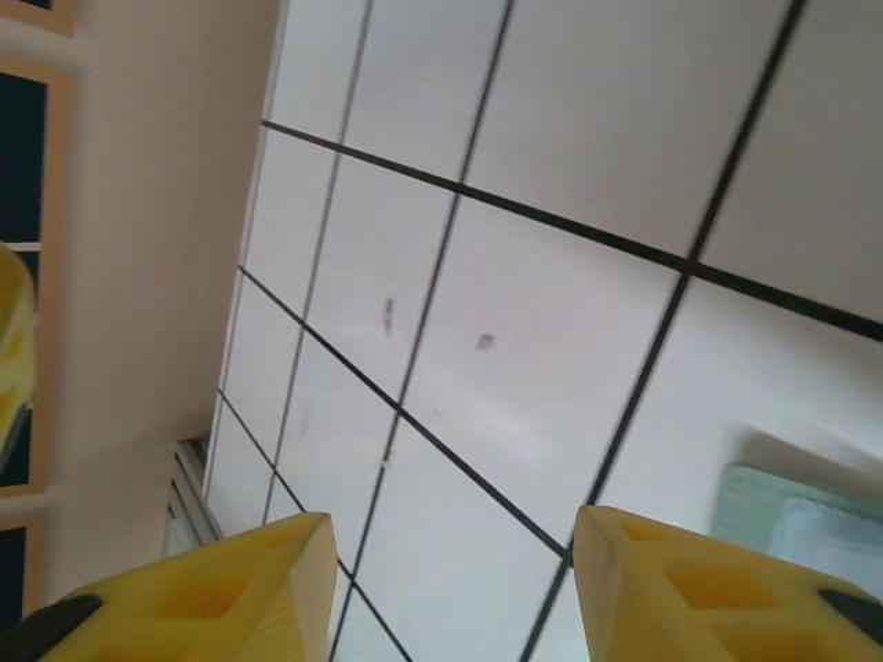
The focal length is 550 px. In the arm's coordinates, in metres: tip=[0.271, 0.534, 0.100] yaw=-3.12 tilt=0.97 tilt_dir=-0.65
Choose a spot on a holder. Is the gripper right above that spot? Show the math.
Holder: pixel (807, 517)
Going straight down, the gripper lands at: (689, 473)
Gap right in the image ~ 0.028 m
Gap up in the image ~ -0.008 m
Image right, in the arm's axes = (cos(yaw), sin(yaw)) = (cos(-3.12), sin(-3.12)) = (-1.000, -0.022)
Image up, in the arm's axes = (-sin(yaw), cos(yaw)) = (0.022, -1.000)
Move = gap right * image right + gap up * image up = 0.028 * (-1.000, -0.022) + (-0.008) * (0.022, -1.000) = (-0.028, 0.007) m
Target = tip + move = (0.271, 0.534) + (-0.028, 0.007) = (0.243, 0.541) m
Distance to move = sqrt((-0.028)**2 + 0.007**2) = 0.029 m
Lined up (within 0.02 m)? 0.029 >= 0.02, so no
